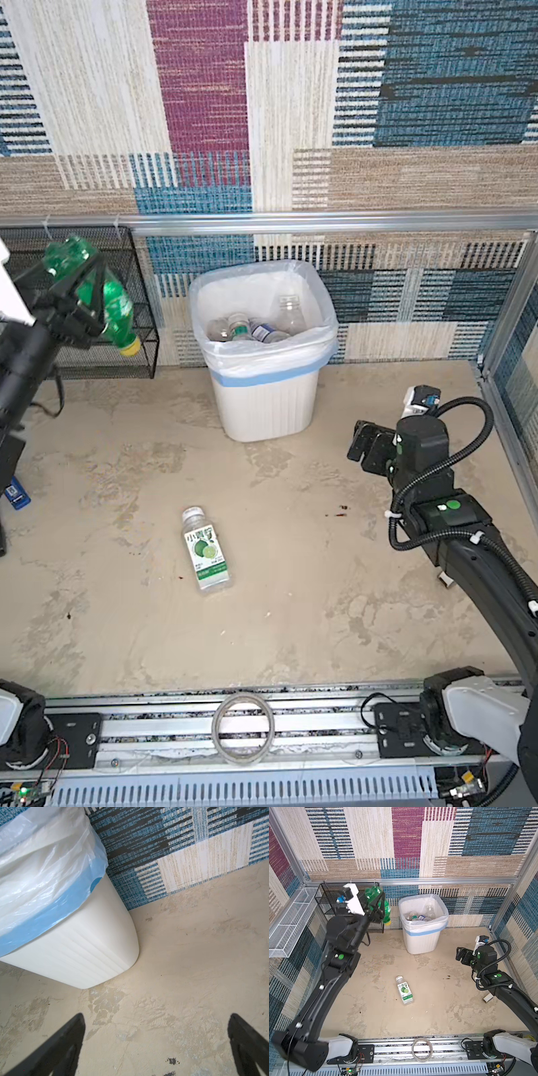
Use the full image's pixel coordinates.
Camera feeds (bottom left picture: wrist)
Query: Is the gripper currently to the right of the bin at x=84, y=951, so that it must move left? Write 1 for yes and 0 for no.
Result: 1
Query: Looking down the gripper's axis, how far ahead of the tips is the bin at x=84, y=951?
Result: 17.2 centimeters
